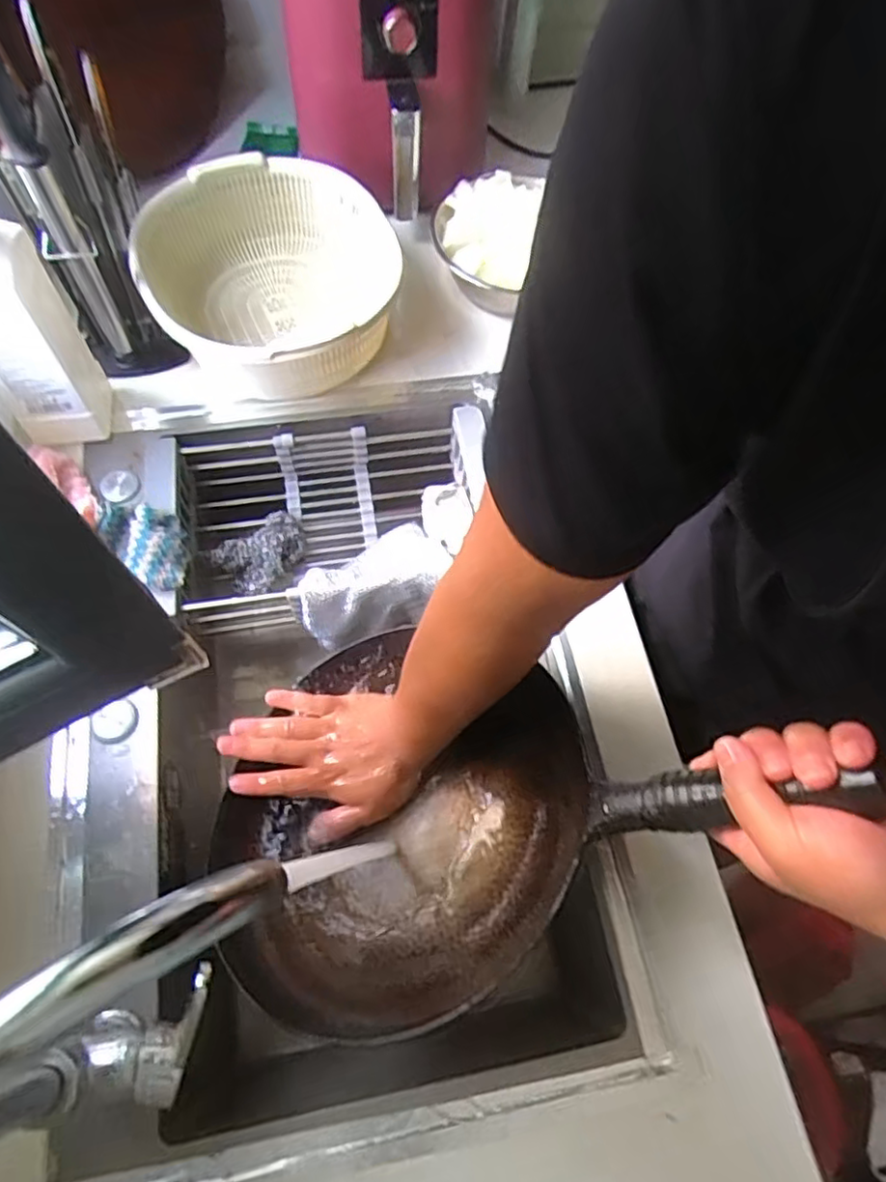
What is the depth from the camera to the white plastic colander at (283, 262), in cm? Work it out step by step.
Opposite edges: (131, 273), (403, 273)
Physical size across the view: about 30.4 cm
Size in the image = 403 - 131 = 272 px
Focal length: about 650 px
Distance from the camera = focal length * physical size / size in the image = 650 * 30.4 / 272 = 72.6 cm
